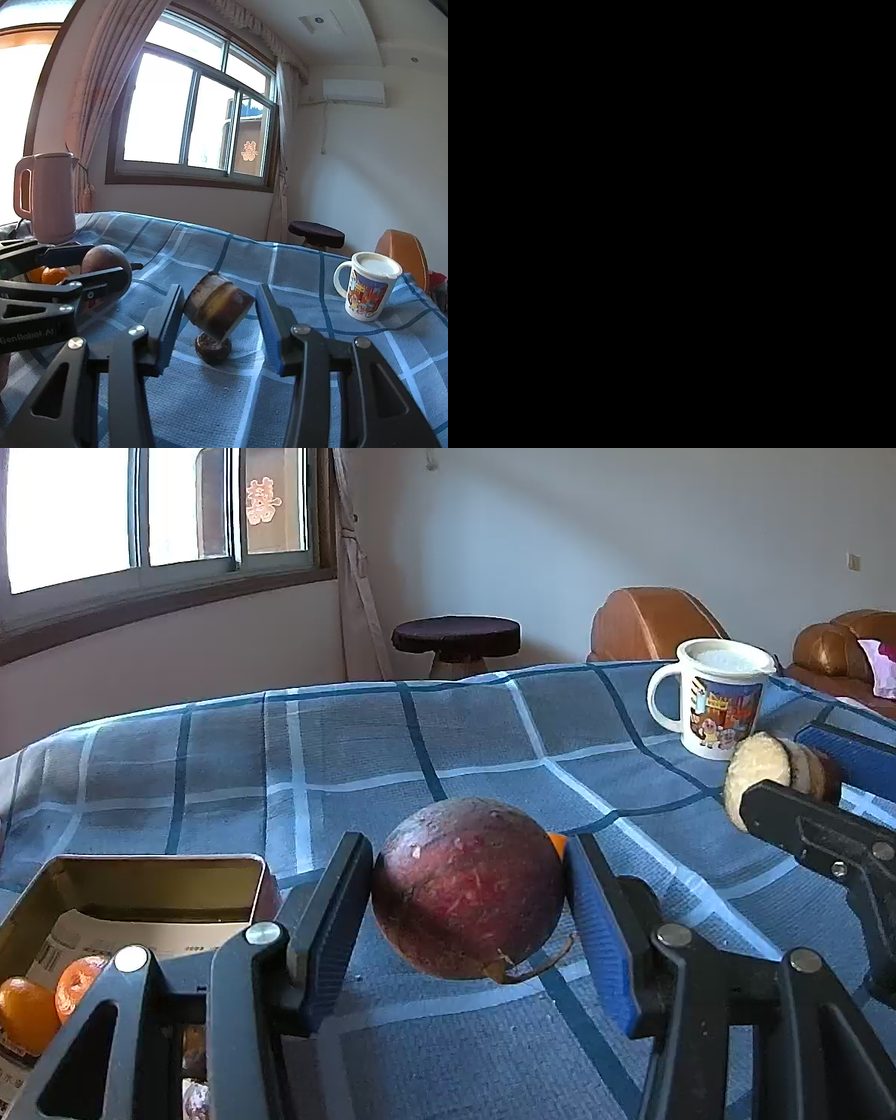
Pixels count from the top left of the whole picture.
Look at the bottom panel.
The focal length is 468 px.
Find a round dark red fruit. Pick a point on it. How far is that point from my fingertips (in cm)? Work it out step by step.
Where the fingertips would meet: at (463, 843), depth ≈ 13.1 cm
Round dark red fruit: at (470, 887), depth ≈ 10.0 cm
Forward = object depth − fingertip depth = 10.0 − 13.1 = -3.1 cm
Right of the fingertips ≈ 0.2 cm
Down from the fingertips ≈ 0.2 cm
Straight-line distance = √(forward² + right² + down²) = √((-3.1)² + 0.2² + 0.2²) = 3.1 cm
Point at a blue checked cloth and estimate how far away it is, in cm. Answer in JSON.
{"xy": [384, 747], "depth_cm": 38.8}
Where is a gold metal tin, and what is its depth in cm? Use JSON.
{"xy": [103, 875], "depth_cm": 19.4}
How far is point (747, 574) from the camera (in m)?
2.150
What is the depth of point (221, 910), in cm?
21.6
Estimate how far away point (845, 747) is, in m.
0.125
